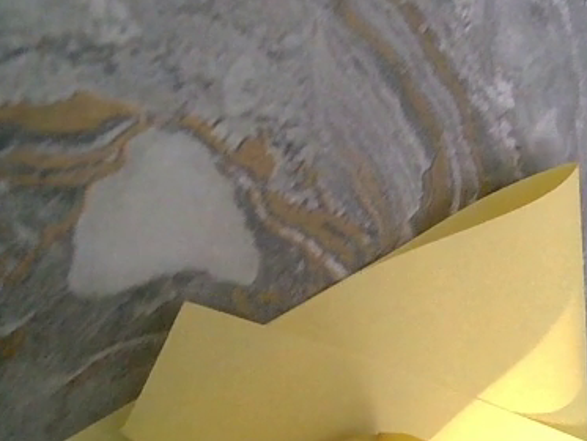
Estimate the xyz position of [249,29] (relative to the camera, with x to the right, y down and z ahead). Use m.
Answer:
(-0.005, -0.021, 0.071)

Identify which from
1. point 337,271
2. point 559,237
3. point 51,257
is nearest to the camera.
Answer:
point 51,257

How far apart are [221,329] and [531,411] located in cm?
6.7

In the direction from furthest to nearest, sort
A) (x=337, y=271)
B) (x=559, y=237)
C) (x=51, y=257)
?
1. (x=559, y=237)
2. (x=337, y=271)
3. (x=51, y=257)

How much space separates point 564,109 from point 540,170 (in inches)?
0.48

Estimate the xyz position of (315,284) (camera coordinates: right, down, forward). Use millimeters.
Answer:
(3, 8, 82)

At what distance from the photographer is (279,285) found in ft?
0.26

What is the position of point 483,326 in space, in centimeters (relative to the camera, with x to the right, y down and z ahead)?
(3.1, 1.7, 9.7)

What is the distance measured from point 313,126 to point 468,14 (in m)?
0.03

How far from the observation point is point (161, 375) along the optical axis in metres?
0.07

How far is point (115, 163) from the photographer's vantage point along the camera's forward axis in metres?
0.07

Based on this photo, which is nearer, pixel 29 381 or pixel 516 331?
pixel 29 381

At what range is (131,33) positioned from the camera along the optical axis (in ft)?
0.21

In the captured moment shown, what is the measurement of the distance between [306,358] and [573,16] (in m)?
0.07

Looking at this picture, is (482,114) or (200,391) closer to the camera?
(200,391)

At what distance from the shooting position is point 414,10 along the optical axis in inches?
3.27

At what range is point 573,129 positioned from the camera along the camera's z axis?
109 mm

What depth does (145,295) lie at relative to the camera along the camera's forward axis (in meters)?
0.07

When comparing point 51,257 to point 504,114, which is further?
point 504,114

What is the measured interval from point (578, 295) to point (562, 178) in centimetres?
2.3

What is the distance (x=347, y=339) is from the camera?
0.09 meters

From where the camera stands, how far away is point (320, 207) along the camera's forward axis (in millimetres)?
80
